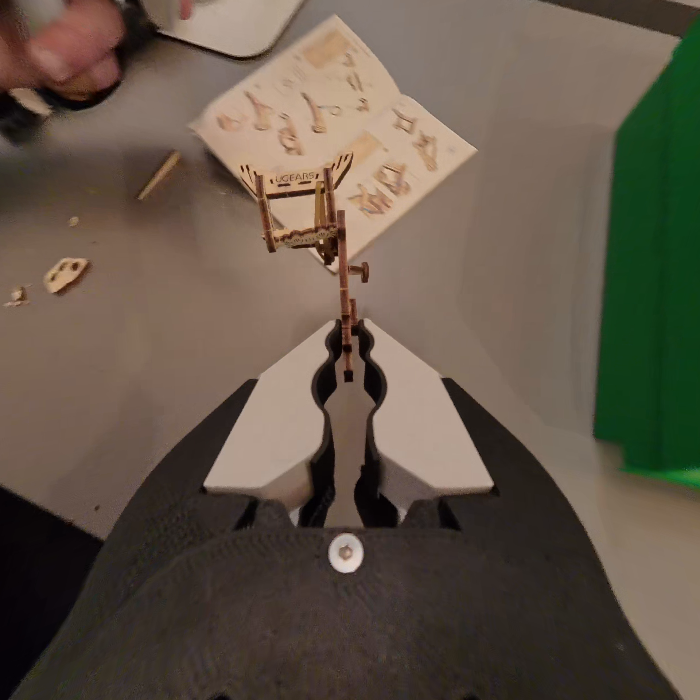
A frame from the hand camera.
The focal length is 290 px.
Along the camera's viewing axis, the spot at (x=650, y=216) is 0.19 metres out.
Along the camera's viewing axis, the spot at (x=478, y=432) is 0.08 metres out.
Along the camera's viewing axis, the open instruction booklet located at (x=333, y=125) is 0.25 metres out.
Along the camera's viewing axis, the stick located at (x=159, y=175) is 0.24 metres out.
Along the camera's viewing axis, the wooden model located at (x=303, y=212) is 0.23 metres out.
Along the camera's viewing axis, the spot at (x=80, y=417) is 0.20 metres out.
